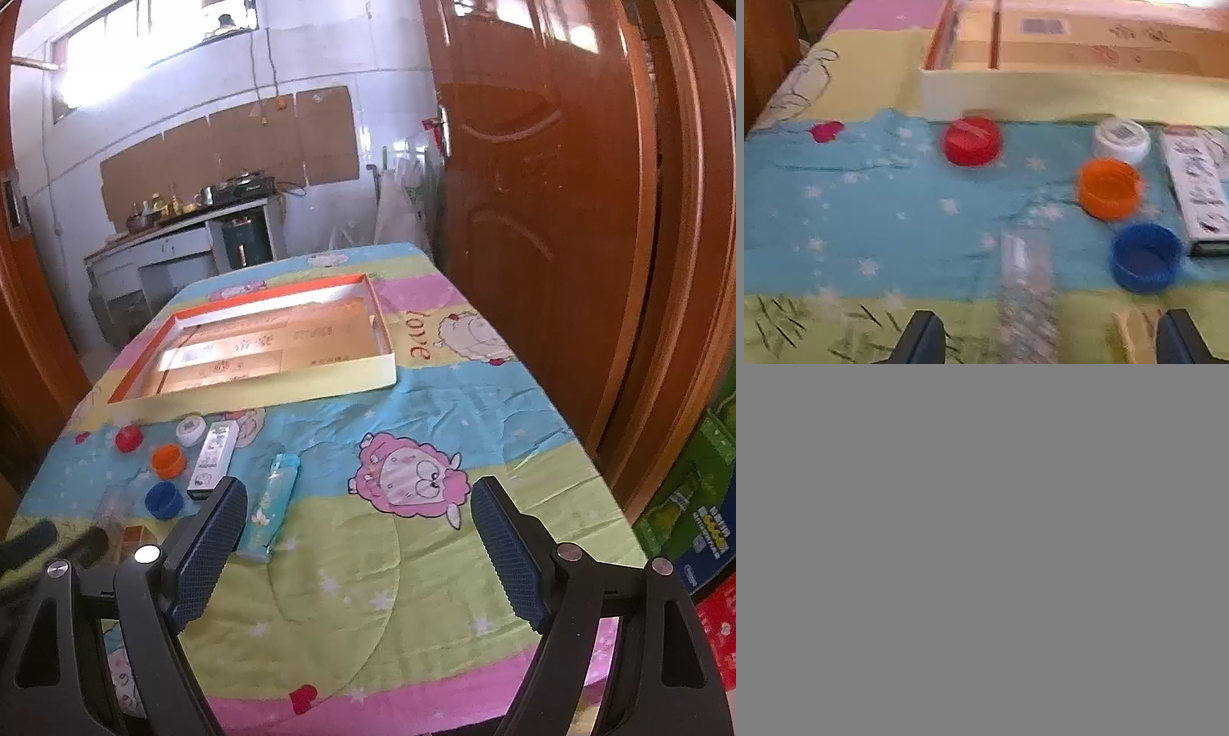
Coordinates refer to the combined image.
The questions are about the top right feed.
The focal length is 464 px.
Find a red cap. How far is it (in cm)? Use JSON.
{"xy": [971, 141], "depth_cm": 23.0}
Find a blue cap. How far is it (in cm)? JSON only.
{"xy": [1144, 257], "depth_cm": 19.2}
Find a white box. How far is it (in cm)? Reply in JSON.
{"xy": [1199, 196], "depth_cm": 21.1}
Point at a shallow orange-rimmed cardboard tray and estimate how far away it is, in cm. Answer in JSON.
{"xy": [1132, 105], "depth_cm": 25.8}
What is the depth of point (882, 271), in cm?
18.0
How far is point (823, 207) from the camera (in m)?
0.20
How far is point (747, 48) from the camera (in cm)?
24.4
